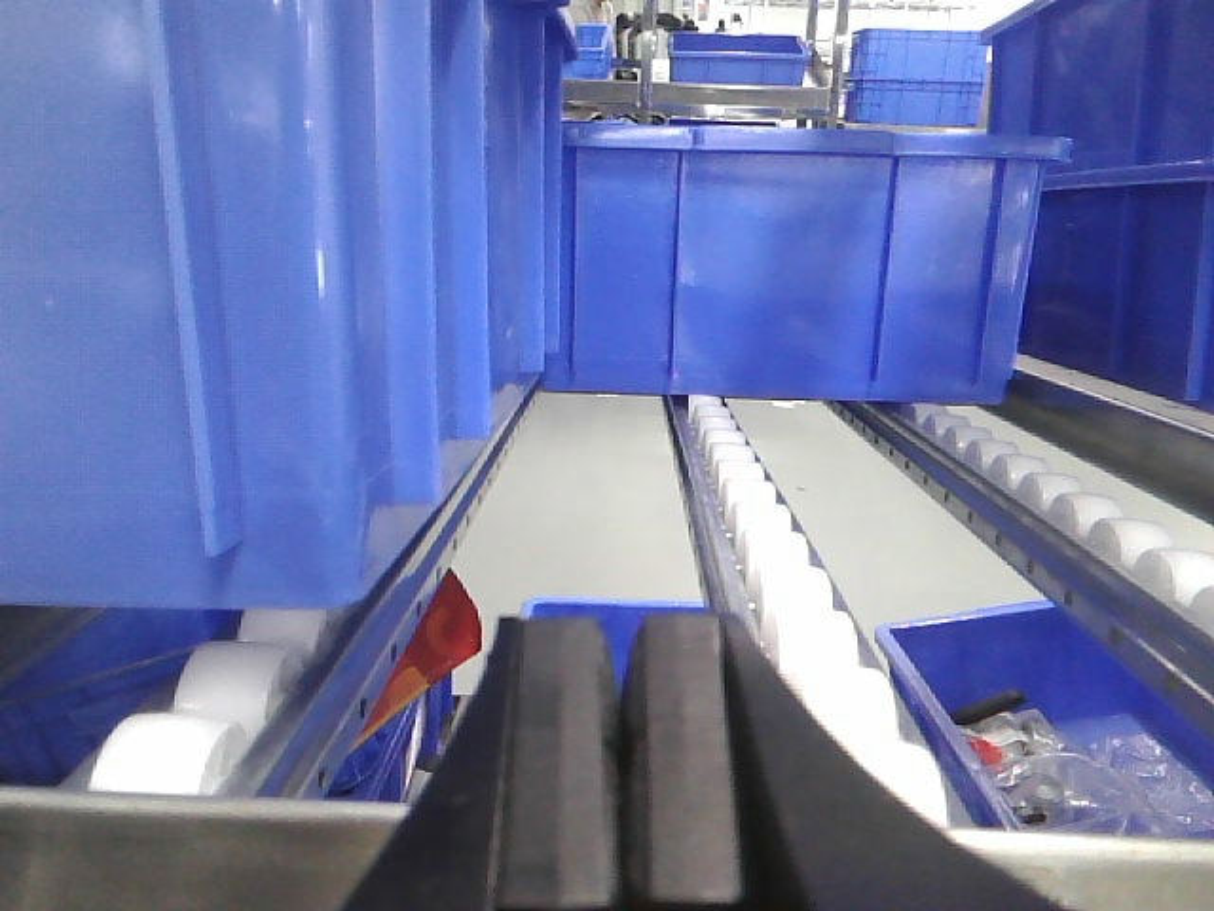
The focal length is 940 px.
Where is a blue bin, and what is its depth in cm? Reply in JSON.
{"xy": [769, 264], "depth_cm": 62.6}
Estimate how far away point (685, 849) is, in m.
0.073
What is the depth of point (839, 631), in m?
0.326
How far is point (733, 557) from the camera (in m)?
0.388
